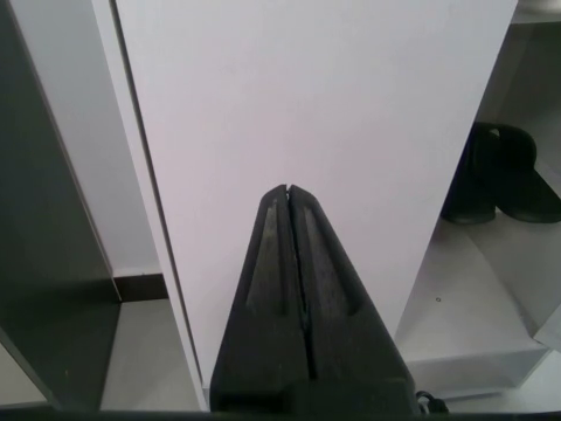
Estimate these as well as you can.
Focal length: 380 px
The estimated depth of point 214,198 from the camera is 302 mm.
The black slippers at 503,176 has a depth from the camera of 455 mm.
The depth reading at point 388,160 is 299 mm.
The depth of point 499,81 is 570 mm.
